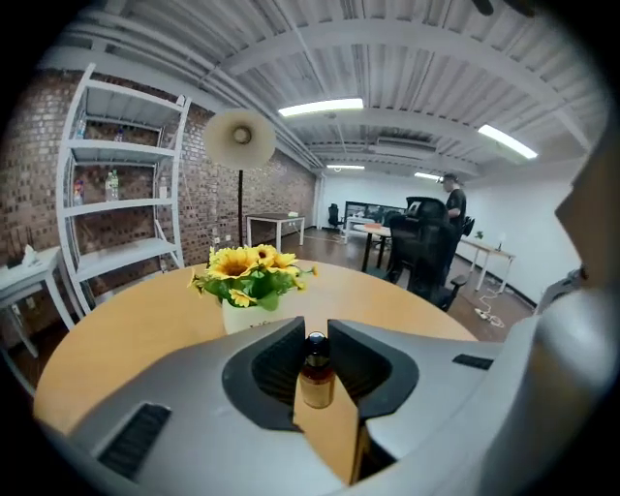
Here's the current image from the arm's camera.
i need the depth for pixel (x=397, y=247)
103.0 centimeters
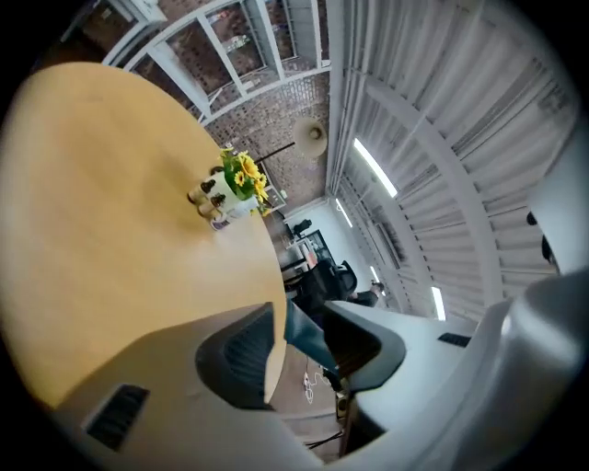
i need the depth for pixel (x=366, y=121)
223.8 centimeters
